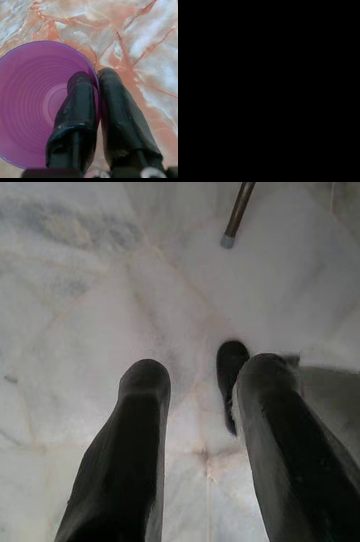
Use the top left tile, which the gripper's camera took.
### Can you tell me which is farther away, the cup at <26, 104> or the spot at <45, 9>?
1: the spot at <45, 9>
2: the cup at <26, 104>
1

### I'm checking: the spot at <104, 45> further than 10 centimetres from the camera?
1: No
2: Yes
2

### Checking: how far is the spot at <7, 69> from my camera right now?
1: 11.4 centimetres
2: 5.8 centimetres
1

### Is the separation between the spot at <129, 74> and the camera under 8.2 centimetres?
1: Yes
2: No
2

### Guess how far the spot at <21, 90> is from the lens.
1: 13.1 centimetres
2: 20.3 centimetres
1

